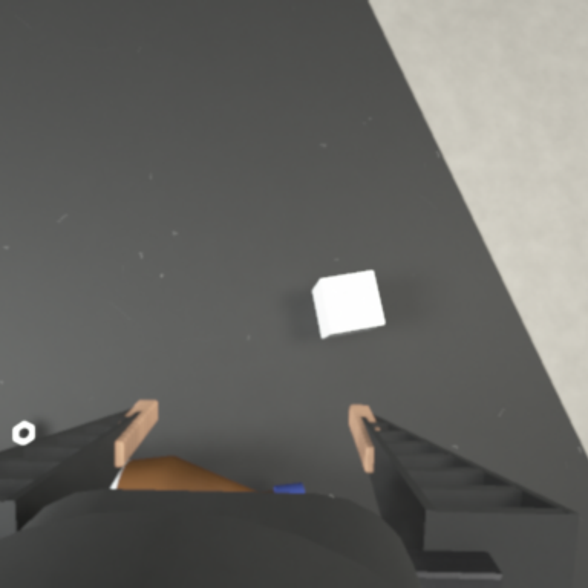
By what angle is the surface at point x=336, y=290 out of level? Approx. 0°
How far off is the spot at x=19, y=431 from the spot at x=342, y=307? Approx. 177mm
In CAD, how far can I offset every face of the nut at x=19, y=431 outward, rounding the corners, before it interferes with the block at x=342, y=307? Approx. 157mm
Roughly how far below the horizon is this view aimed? Approx. 77°
